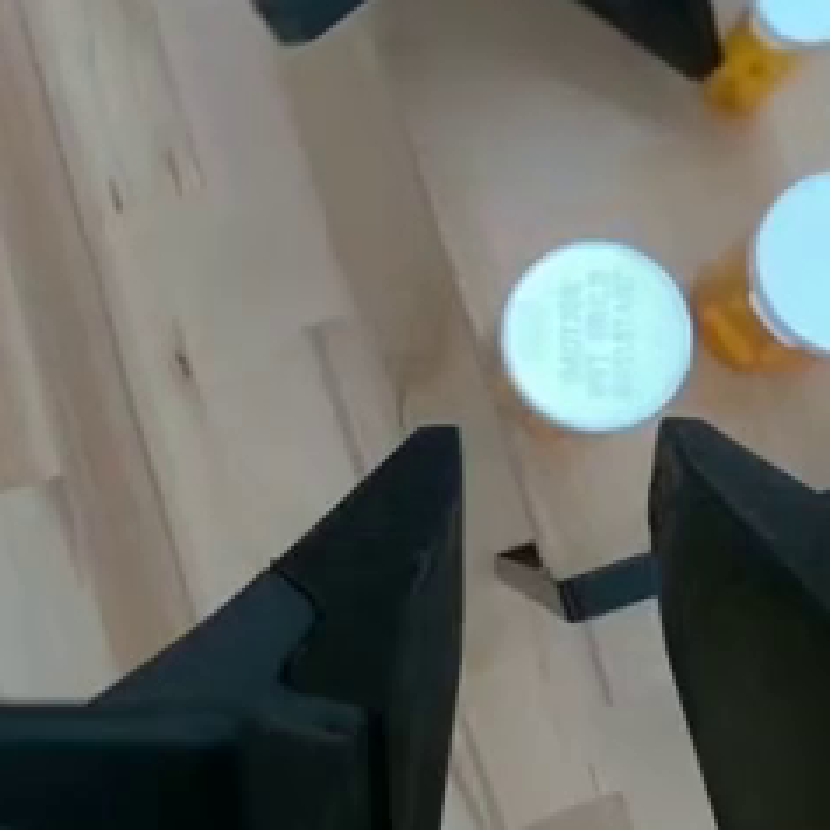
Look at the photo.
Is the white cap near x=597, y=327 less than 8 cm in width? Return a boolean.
true

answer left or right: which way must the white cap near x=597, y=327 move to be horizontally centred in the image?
left

